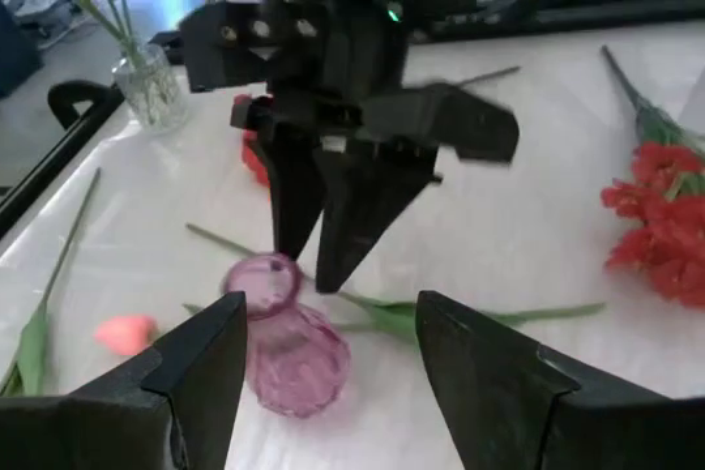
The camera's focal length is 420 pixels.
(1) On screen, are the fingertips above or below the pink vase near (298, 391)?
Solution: Above
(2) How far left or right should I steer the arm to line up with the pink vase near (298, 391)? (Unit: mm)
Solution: 8 mm to the left
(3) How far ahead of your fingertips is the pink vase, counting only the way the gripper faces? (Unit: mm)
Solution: Roughly 86 mm
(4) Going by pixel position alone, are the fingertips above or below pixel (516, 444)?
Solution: Above
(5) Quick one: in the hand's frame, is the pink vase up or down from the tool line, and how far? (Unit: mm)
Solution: 96 mm down
